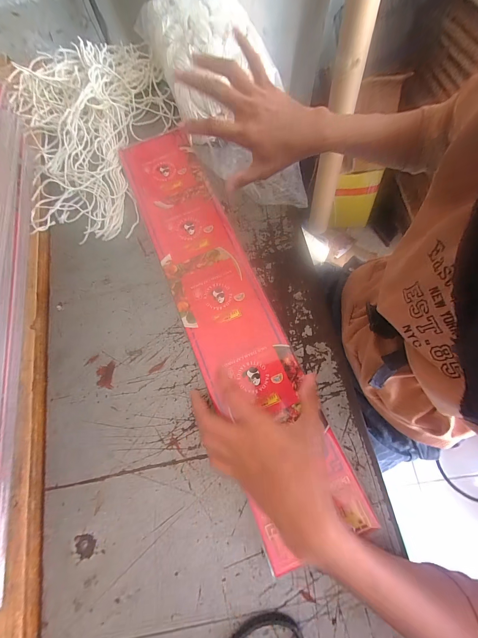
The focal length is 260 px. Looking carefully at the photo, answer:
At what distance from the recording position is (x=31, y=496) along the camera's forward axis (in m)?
0.275

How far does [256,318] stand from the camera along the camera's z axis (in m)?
0.318

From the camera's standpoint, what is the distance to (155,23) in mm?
401

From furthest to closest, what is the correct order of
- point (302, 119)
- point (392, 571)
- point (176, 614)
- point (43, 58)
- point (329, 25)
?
point (329, 25) > point (43, 58) > point (302, 119) > point (176, 614) > point (392, 571)

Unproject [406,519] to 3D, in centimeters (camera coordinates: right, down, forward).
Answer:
(65.0, 77.6, 101.6)

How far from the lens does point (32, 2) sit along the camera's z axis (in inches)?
28.55

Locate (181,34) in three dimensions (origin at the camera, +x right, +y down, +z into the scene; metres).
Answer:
(-0.083, -0.410, 0.379)

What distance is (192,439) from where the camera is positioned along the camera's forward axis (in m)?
0.286

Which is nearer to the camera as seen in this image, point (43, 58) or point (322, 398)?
point (322, 398)

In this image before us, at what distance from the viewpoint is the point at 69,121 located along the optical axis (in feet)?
1.304

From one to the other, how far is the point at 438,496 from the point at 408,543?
0.206 m

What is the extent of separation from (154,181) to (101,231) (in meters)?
0.106

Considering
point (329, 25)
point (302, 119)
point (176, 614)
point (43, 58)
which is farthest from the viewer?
point (329, 25)

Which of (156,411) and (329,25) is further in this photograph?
(329,25)

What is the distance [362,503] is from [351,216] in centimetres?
117.6

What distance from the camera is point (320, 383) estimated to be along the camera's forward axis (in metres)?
0.298

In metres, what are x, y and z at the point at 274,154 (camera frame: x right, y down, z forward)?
(0.041, -0.190, 0.303)

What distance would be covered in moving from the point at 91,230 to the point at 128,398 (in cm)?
23.8

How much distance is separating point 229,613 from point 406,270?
0.386m

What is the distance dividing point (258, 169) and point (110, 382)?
0.308 meters

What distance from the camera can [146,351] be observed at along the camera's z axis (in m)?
0.319

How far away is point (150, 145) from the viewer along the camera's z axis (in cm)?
40.0

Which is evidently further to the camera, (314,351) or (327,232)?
(327,232)
